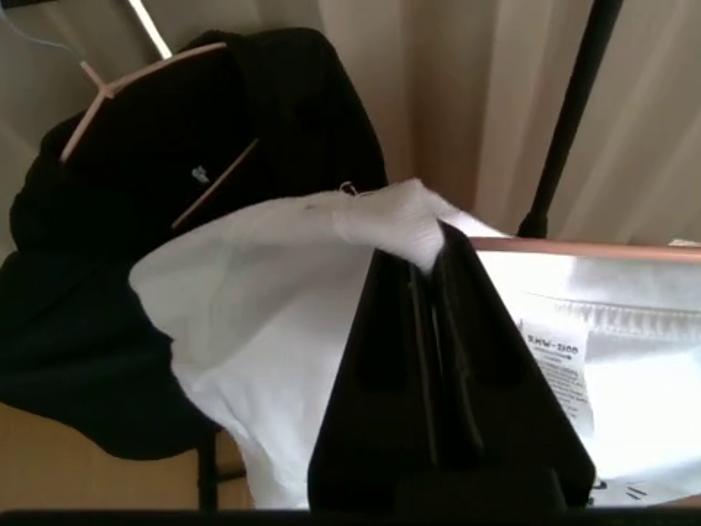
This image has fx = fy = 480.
Q1. Seen from the camera, which is farther off, pixel 143,386 or pixel 624,165?
A1. pixel 624,165

Q2. Which is the closer of the two, pixel 675,100 or pixel 152,392?
A2. pixel 152,392

Q3. What's the depth of pixel 475,158 in this frame? (Unit: mm) Just the number.
A3. 810

